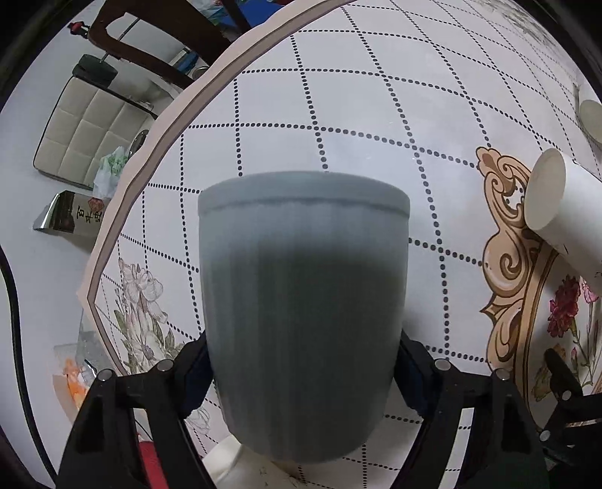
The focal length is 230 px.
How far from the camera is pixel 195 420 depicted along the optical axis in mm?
164

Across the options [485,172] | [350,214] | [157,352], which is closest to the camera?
[350,214]

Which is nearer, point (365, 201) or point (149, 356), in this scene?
point (365, 201)

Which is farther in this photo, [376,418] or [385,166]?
[385,166]

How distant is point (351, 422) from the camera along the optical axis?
65 mm

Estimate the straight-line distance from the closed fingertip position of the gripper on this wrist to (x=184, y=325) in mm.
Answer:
103

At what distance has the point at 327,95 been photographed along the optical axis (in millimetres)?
125

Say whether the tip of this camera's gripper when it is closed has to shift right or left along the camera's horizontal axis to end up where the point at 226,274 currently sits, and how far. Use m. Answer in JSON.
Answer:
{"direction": "left", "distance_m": 0.022}

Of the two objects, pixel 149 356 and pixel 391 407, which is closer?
pixel 391 407

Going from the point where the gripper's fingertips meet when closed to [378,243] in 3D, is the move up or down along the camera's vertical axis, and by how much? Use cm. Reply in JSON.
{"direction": "up", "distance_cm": 3.8}

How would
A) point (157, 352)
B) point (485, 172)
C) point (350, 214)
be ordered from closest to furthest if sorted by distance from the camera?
point (350, 214) < point (485, 172) < point (157, 352)

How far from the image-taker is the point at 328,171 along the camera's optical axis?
126mm

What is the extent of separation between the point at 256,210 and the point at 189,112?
178 mm

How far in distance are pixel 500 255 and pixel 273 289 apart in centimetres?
12.9

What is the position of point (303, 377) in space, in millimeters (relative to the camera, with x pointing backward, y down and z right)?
(-61, 36, 0)

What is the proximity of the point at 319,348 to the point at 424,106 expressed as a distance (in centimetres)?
14.6

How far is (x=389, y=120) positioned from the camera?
0.11m

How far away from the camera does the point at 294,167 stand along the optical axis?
0.13 m

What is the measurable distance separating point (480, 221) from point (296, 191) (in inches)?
4.38

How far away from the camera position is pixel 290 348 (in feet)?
0.20

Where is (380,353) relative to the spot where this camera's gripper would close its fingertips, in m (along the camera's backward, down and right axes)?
(0.061, -0.001, 0.027)

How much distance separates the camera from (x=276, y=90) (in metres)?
0.14

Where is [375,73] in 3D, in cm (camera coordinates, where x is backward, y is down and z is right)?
(-11.4, -12.1, 5.0)

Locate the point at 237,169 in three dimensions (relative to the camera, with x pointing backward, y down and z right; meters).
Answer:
(-0.145, -0.057, -0.044)

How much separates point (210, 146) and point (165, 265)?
0.337ft

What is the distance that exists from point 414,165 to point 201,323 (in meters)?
0.18

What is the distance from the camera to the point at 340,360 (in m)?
0.06
